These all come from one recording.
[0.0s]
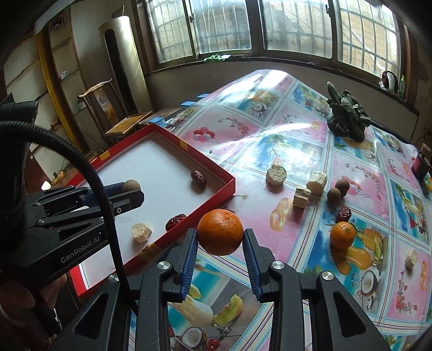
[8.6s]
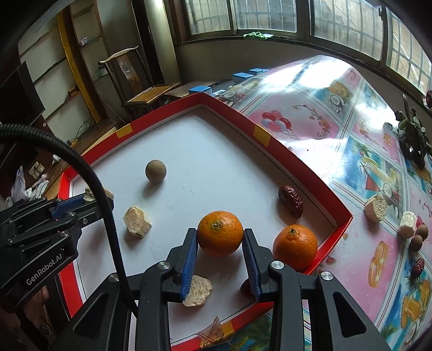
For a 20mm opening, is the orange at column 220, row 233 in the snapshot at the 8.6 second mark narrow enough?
no
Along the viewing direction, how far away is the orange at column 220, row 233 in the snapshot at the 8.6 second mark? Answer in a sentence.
That's 107mm.
